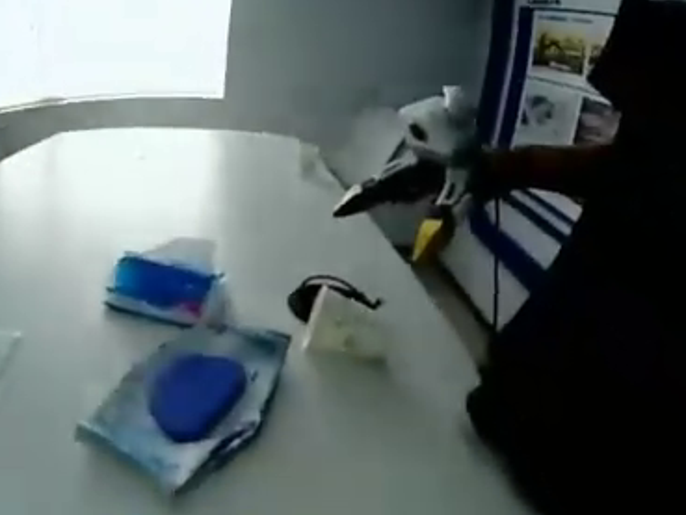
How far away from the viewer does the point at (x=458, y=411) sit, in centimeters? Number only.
39.1
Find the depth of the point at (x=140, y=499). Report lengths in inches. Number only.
9.1
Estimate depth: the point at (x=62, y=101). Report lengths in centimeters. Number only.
177.6
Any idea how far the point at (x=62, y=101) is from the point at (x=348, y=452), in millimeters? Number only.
2444
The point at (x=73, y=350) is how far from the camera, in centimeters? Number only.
34.9
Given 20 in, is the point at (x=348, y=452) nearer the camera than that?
yes
